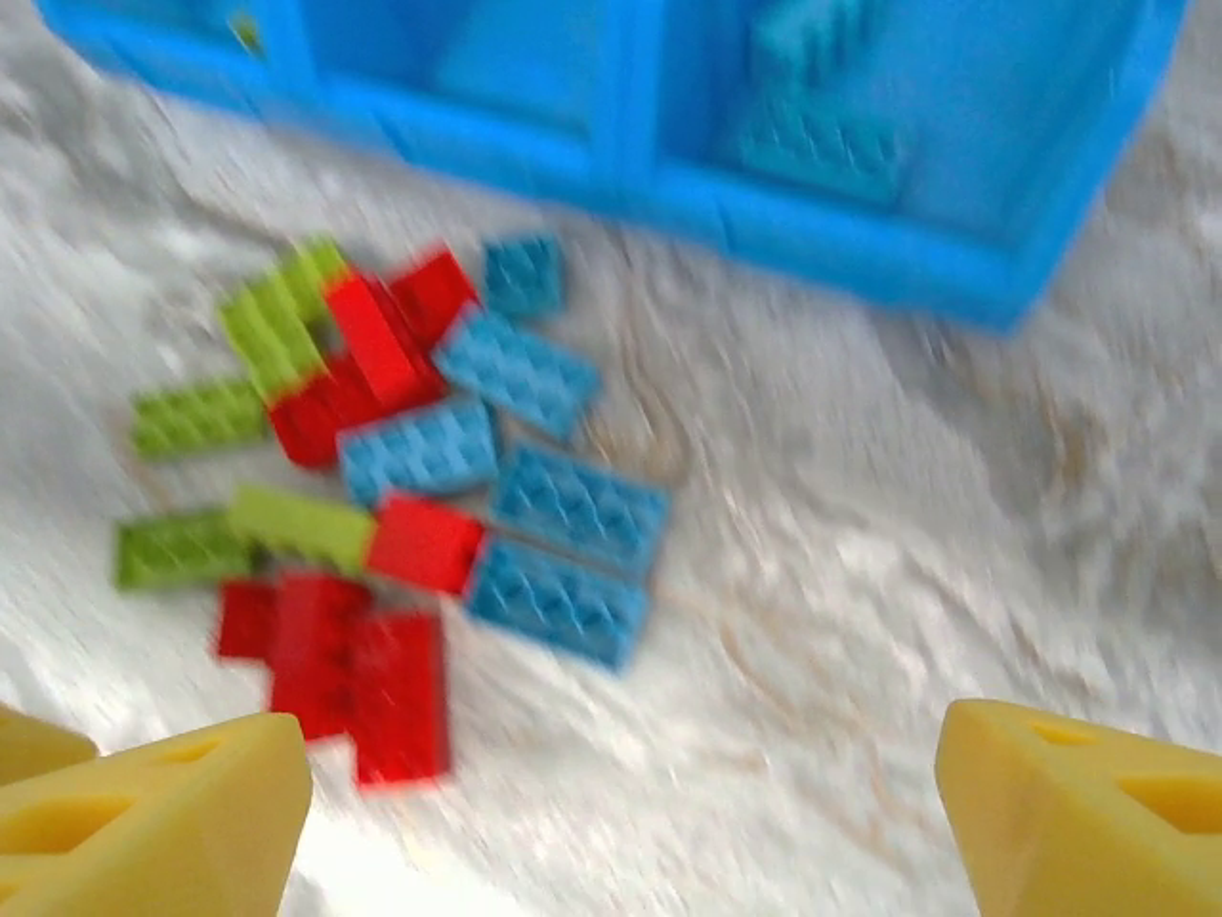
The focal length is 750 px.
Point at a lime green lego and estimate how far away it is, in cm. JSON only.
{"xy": [277, 520], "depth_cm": 29.4}
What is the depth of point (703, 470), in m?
0.302
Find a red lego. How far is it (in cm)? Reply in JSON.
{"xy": [426, 545], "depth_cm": 28.0}
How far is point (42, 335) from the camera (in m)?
0.377
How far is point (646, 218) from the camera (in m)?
0.301
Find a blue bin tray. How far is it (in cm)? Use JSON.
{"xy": [604, 106], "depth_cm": 26.2}
